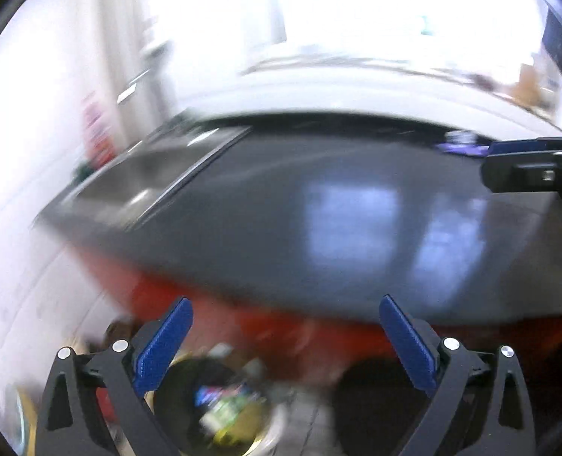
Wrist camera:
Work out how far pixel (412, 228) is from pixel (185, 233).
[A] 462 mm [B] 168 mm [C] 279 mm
C
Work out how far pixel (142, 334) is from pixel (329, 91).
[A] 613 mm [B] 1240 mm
A
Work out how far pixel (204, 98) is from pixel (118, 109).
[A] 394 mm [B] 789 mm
A
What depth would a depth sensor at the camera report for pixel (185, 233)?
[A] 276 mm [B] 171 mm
A
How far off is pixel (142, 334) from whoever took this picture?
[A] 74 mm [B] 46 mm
A
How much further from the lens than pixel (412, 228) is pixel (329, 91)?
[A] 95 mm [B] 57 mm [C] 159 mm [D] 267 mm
D
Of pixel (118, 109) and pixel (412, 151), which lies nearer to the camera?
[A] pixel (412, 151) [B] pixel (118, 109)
A
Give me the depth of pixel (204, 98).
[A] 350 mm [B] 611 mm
B
